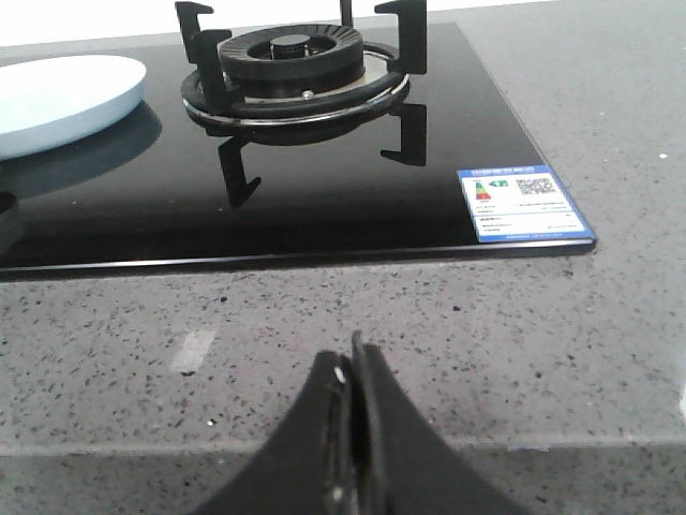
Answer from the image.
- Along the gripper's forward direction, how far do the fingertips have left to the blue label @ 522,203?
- For the fingertips to be even with the blue label @ 522,203, the arm must advance 137 mm.
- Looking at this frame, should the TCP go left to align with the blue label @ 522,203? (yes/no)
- No
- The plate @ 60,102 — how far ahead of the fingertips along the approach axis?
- The fingertips would come level with the plate @ 60,102 after a forward move of 333 mm.
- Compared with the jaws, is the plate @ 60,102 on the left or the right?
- Measured against the claw, the plate @ 60,102 lies left.
